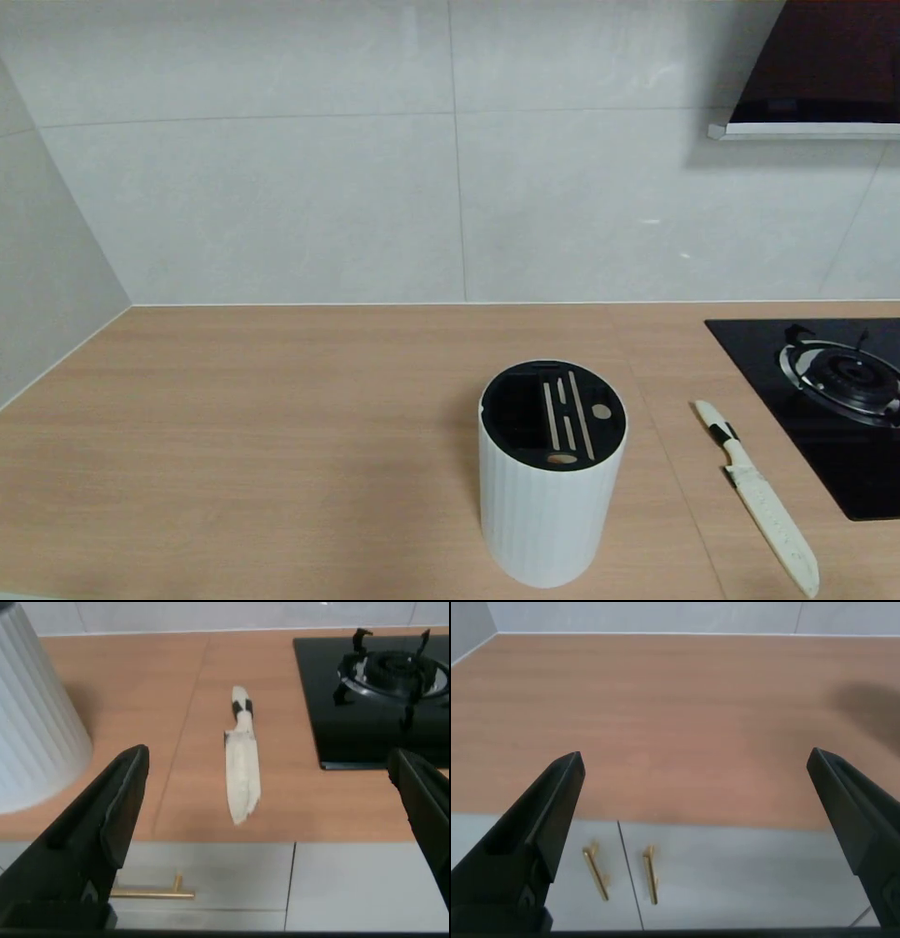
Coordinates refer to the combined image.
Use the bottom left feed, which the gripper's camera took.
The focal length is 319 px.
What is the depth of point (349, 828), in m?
0.356
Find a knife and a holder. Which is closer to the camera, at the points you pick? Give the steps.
Knife: at (242, 763), depth ~ 40.5 cm
Holder: at (4, 705), depth ~ 30.7 cm
Depths: 30.7 < 40.5
Closer to the camera: holder
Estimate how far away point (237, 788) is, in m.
0.380
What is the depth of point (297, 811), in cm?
37.2
